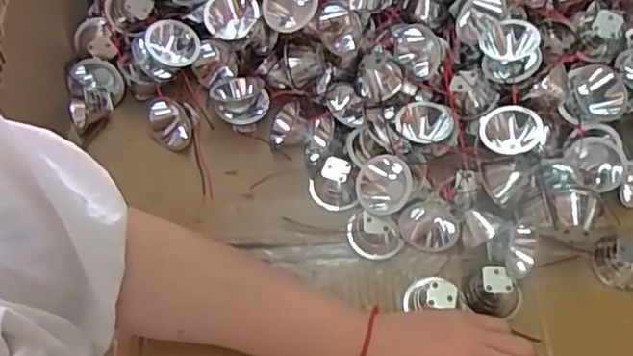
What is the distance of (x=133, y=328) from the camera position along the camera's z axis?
37.1 cm

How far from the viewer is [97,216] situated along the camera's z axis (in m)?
0.315

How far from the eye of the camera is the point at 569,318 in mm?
431

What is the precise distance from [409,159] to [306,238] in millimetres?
97

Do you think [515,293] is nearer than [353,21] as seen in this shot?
Yes

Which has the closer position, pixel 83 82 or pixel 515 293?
pixel 515 293

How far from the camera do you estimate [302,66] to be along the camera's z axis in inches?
18.58

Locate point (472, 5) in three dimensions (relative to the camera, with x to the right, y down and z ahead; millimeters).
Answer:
(121, -133, 472)

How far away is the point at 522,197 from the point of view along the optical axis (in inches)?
17.69

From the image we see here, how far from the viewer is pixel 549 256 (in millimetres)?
443

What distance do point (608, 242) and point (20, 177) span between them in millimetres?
388

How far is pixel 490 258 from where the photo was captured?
1.425ft

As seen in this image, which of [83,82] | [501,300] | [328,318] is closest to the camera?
[328,318]

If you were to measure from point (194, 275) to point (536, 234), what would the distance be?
24.2 cm

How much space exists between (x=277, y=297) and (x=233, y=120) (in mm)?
164

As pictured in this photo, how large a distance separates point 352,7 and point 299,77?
0.066m

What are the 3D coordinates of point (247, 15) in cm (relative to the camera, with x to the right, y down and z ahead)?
(-5.4, -12.8, 48.1)

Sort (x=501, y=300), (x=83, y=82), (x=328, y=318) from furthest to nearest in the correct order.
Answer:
(x=83, y=82) > (x=501, y=300) > (x=328, y=318)

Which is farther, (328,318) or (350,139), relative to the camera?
(350,139)

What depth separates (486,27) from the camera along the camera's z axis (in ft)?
1.538

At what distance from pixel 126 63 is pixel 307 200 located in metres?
0.183

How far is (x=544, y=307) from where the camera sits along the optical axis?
0.433m

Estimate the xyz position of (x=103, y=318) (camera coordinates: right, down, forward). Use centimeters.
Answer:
(-11.4, 7.5, 32.6)
